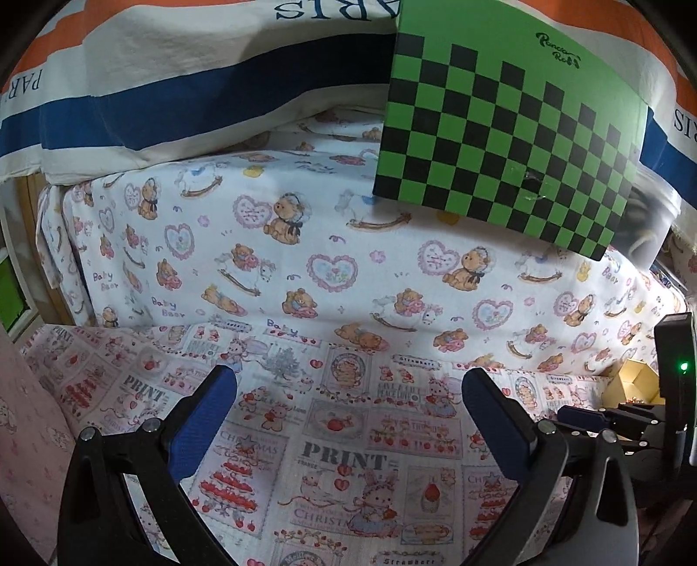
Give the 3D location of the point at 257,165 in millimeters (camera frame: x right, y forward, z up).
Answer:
(-63, 167, 88)

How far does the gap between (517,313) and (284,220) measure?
7.72 inches

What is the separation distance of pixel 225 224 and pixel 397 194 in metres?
0.12

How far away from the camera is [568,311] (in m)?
0.18

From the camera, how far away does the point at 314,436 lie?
0.16 meters

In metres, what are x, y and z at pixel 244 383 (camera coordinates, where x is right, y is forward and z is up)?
(-0.079, 0.187, -0.072)

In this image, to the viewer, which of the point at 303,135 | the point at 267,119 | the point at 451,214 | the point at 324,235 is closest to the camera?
the point at 451,214

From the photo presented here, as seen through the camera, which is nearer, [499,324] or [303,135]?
[499,324]

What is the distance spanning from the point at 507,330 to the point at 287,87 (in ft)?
0.91

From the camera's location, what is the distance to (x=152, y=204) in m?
0.17

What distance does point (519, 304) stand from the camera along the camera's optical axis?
0.18m

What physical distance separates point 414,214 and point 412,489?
0.575ft

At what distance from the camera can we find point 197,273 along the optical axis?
20.7cm

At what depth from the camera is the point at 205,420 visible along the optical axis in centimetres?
7.8

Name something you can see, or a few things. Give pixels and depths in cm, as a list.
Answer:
- striped fabric (196, 87): 12.7 cm

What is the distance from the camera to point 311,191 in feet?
0.53

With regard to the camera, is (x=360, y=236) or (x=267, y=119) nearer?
(x=360, y=236)

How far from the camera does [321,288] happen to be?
202 mm
